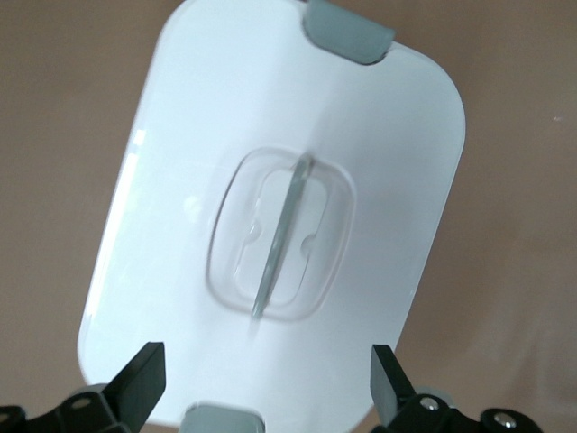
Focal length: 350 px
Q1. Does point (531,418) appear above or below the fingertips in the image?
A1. Below

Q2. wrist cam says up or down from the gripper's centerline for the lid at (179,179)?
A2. Up

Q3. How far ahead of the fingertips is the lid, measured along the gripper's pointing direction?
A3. 89 millimeters

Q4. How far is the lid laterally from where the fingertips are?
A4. 68 millimeters to the left

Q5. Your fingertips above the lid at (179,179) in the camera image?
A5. No

